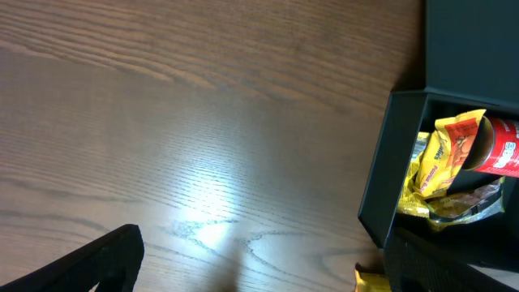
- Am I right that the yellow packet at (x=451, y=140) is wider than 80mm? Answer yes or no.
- no
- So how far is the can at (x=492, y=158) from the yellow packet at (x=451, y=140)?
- 44mm
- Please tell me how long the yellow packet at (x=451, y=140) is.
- 113mm
